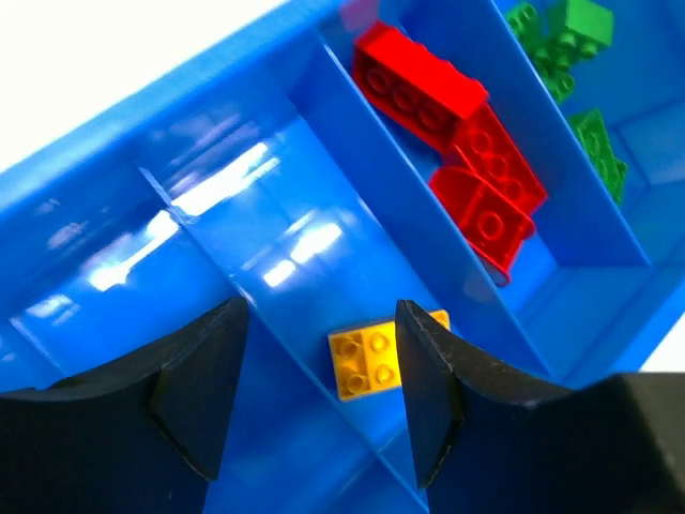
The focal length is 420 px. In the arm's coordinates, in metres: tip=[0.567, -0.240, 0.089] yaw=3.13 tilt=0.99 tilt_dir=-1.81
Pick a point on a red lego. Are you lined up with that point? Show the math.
Red lego: pixel (410, 85)
Where the gripper would land if lowered vertically: (283, 303)
Offset right in the image: about 0.050 m
Offset up in the image: about 0.101 m
Image right, in the arm's axes = (cos(yaw), sin(yaw)) = (cos(3.13), sin(3.13)) = (-1.000, 0.012)
Image up, in the arm's axes = (-sin(yaw), cos(yaw)) = (-0.012, -1.000)
Move = offset right * image right + offset up * image up = 0.050 * (-1.000, 0.012) + 0.101 * (-0.012, -1.000) = (-0.051, -0.100) m
New position = tip + move = (0.567, -0.240) + (-0.051, -0.100) = (0.516, -0.340) m
Length of the move = sqrt((-0.051)^2 + (-0.100)^2) = 0.112 m
Lined up (within 0.02 m)? 0.112 >= 0.02, so no
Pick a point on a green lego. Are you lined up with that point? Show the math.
Green lego: pixel (589, 127)
Where the gripper would land if lowered vertically: (283, 303)
Offset right in the image: about 0.163 m
Offset up in the image: about 0.096 m
Image right, in the arm's axes = (cos(yaw), sin(yaw)) = (cos(3.13), sin(3.13)) = (-1.000, 0.012)
Image up, in the arm's axes = (-sin(yaw), cos(yaw)) = (-0.012, -1.000)
Move = offset right * image right + offset up * image up = 0.163 * (-1.000, 0.012) + 0.096 * (-0.012, -1.000) = (-0.164, -0.094) m
New position = tip + move = (0.567, -0.240) + (-0.164, -0.094) = (0.403, -0.334) m
Length of the move = sqrt((-0.164)^2 + (-0.094)^2) = 0.189 m
Lined up (within 0.02 m)? 0.189 >= 0.02, so no
